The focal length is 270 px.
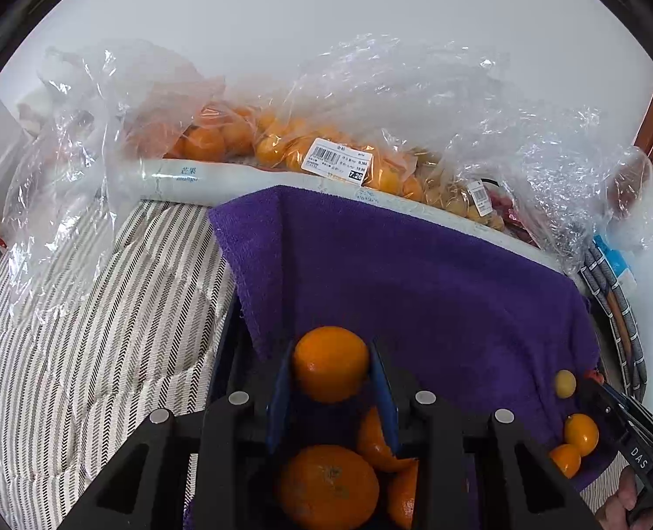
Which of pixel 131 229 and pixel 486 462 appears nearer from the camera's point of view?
pixel 486 462

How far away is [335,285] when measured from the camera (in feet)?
0.541

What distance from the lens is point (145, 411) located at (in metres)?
0.096

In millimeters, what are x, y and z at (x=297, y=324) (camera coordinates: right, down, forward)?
(-16, 32, 143)

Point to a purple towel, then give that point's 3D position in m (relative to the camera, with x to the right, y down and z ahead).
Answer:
[422, 289], at (0.068, 0.017, 0.180)

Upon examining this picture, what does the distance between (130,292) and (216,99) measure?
0.725 ft

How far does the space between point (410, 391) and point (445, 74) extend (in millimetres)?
311

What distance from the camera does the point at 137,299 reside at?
13.2 centimetres

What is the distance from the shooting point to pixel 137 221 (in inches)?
6.64

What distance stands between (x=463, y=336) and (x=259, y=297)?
0.137 metres

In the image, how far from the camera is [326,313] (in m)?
0.152

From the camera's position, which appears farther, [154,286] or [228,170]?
[228,170]

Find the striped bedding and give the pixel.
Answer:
[95, 324]

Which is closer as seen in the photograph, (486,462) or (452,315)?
(486,462)

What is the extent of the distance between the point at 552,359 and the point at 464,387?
0.112m

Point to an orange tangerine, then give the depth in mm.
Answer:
(331, 361), 100 mm

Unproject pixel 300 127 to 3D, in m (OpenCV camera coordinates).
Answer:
(-0.025, -0.135, 0.237)

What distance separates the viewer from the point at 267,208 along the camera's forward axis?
0.149 meters

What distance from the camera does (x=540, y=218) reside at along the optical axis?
232 mm

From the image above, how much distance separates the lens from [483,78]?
22.2 centimetres
